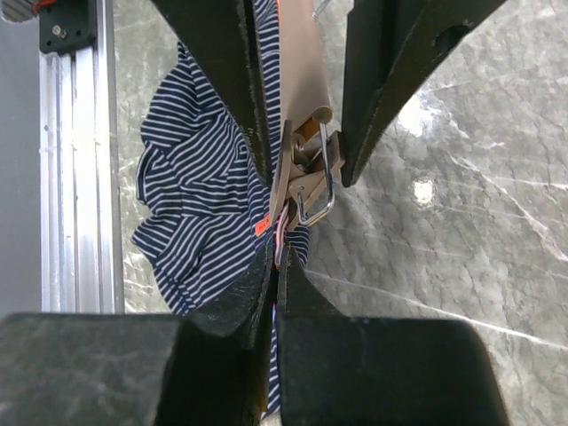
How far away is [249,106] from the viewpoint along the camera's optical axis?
10.7cm

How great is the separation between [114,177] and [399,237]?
0.907ft

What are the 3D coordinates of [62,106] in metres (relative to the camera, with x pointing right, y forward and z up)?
(-0.246, 0.373, 0.113)

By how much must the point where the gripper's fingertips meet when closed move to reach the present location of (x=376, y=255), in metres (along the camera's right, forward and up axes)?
(0.072, 0.120, -0.015)

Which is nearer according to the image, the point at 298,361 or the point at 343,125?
the point at 298,361

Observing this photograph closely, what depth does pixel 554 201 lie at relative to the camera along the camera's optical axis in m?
0.240

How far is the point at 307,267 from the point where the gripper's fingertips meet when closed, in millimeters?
137

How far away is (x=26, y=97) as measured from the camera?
0.388m

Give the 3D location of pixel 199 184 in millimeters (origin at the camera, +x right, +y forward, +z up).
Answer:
(-80, 307, 24)

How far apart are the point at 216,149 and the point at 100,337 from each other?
0.287 m

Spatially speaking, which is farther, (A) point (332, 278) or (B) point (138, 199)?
(B) point (138, 199)

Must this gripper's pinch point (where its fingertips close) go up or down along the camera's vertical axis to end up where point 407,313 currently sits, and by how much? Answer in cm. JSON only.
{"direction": "down", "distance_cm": 5.8}

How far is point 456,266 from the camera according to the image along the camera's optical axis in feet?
0.828

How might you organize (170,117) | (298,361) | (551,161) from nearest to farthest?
(298,361)
(551,161)
(170,117)

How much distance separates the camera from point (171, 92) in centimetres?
31.4

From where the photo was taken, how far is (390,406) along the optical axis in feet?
0.094

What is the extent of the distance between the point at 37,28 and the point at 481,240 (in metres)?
0.508

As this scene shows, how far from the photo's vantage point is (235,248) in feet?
0.964

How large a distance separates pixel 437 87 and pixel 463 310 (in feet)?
0.555

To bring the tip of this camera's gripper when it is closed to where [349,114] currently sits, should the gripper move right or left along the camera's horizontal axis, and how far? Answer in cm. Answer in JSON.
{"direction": "right", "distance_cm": 2.8}

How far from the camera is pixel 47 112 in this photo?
0.377 meters

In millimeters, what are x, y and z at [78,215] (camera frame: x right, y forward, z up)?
(-215, 352, -4)

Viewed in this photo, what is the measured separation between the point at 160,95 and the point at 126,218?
12.1 centimetres

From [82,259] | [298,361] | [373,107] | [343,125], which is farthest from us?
[82,259]

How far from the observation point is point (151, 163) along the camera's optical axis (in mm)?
314

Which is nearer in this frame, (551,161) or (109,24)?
(551,161)

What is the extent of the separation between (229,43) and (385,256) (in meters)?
0.216
